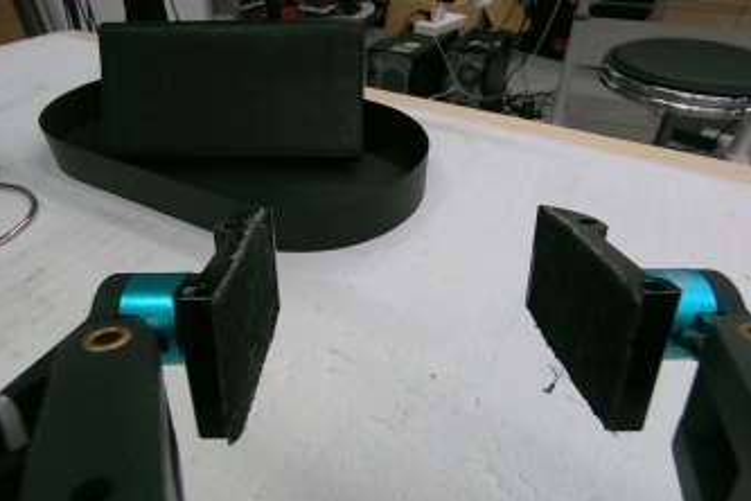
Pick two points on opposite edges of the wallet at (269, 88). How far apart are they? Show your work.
Physical size ≈ 18.4 cm
Edges: (103, 91), (362, 87)
Size in pixels = √((362 − 103)² + (91 − 87)²) = 259 px
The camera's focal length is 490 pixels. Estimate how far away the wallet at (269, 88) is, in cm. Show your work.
Distance = focal length × physical size / size in pixels = 490 × 18.4 / 259 = 34.8 cm
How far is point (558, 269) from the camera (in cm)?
10.5
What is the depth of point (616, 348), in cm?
8.3
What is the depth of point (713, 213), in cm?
30.2
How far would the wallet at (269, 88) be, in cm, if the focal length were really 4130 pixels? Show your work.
Distance = focal length × physical size / size in pixels = 4130 × 18.4 / 259 = 293.4 cm
